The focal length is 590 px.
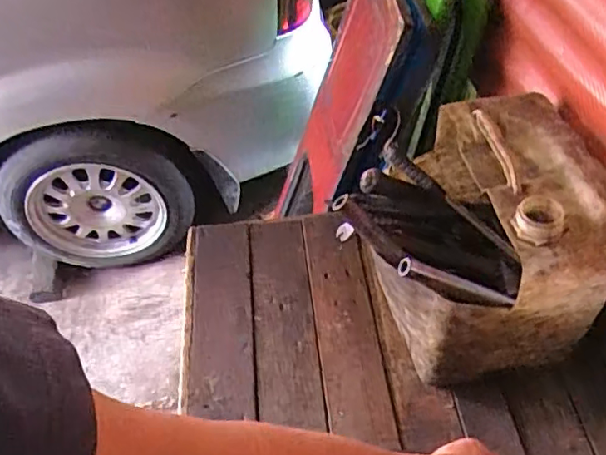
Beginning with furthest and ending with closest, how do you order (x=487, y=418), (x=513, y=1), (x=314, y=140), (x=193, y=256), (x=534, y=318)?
(x=314, y=140) → (x=193, y=256) → (x=513, y=1) → (x=487, y=418) → (x=534, y=318)

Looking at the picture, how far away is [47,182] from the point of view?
162.2 centimetres

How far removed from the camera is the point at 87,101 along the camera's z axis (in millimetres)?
1348

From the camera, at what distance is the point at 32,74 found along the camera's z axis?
1.391 m

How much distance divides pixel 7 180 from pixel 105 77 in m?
0.534

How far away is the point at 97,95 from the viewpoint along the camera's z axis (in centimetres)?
132.4

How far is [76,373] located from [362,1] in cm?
109.7

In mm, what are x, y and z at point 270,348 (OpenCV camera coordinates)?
(-49, 183, 894)

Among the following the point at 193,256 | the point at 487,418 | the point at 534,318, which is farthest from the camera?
the point at 193,256

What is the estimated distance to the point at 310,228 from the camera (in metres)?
1.027

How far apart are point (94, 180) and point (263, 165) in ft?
1.637

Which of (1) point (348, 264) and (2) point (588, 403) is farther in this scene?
(1) point (348, 264)

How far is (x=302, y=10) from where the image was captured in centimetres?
172.7

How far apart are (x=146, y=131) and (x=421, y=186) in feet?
3.205

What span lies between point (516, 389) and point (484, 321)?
0.171 m

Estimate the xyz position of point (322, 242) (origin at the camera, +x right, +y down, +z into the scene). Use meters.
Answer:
(0.034, 0.026, 1.013)

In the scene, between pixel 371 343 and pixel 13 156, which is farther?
pixel 13 156

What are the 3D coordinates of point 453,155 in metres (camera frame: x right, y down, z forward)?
(0.227, -0.108, 0.887)

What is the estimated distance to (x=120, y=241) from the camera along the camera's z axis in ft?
6.056

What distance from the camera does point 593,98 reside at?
2.512 ft

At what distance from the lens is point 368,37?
1104 millimetres

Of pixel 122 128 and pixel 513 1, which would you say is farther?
pixel 122 128

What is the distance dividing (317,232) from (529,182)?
1.301 feet
